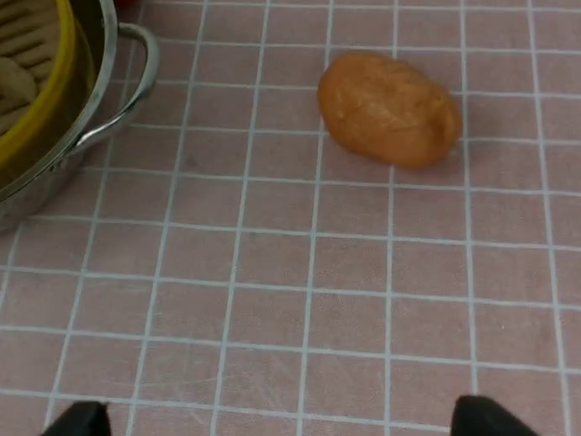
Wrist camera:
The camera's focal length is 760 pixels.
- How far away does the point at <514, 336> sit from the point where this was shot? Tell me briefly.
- Maybe 450 millimetres.
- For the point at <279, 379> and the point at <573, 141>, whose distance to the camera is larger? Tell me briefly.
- I think the point at <573, 141>.
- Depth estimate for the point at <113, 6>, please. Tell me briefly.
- I'd say 498 millimetres.
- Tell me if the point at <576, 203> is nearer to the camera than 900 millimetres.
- Yes.
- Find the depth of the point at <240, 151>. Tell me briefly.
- 523 millimetres.
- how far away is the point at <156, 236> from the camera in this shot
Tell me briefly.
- The point at <156, 236> sits about 492 millimetres away.
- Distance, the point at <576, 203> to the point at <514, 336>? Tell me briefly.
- About 102 millimetres apart.
